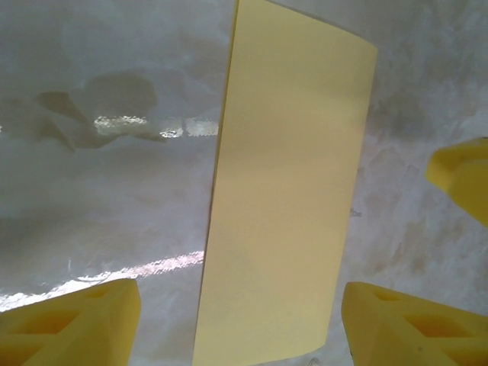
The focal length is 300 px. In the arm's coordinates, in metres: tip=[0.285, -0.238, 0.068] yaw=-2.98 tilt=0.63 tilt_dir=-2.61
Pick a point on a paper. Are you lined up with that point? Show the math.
Paper: pixel (300, 72)
Spot straight below the gripper: (175, 237)
Offset right in the image ≈ 0.070 m
Offset up in the image ≈ 0.076 m
Image right, in the arm's axes = (cos(yaw), sin(yaw)) = (cos(-2.98), sin(-2.98)) = (-0.987, -0.161)
Image up, in the arm's axes = (-sin(yaw), cos(yaw)) = (0.161, -0.987)
Move = offset right × image right + offset up × image up = 0.070 × (-0.987, -0.161) + 0.076 × (0.161, -0.987) = (-0.057, -0.086) m
Goal = tip + move = (0.285, -0.238) + (-0.057, -0.086) = (0.228, -0.324) m
Length of the move = √((-0.057)² + (-0.086)²) = 0.103 m
Lined up (within 0.02 m)? 0.103 ≥ 0.02, so no
